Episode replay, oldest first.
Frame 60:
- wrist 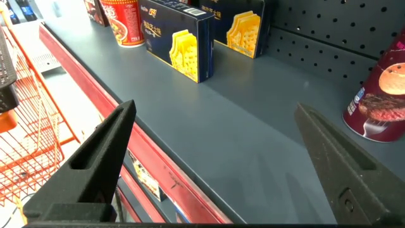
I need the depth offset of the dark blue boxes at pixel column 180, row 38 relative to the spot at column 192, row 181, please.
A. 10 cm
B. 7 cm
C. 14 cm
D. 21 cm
A
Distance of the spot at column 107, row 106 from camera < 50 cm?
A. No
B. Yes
B
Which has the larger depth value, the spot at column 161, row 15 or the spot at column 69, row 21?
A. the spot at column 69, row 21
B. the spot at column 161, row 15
A
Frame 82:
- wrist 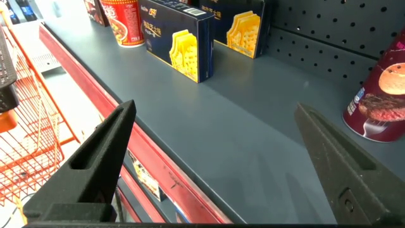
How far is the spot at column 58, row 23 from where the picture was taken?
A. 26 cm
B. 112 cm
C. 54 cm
C
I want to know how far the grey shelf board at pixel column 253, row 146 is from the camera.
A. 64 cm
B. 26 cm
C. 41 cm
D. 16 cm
B
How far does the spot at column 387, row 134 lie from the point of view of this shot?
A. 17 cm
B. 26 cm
B
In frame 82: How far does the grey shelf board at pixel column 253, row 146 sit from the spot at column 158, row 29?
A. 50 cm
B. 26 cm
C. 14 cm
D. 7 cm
B
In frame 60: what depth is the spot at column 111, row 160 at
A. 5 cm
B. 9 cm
B
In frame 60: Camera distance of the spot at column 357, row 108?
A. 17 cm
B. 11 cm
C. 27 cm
C
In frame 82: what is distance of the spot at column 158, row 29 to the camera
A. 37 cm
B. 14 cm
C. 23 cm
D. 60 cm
A
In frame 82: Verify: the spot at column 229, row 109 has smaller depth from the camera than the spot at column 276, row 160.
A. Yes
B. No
B
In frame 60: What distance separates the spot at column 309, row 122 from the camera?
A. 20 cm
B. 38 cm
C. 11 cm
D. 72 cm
C
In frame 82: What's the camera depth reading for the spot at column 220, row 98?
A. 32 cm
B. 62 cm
A
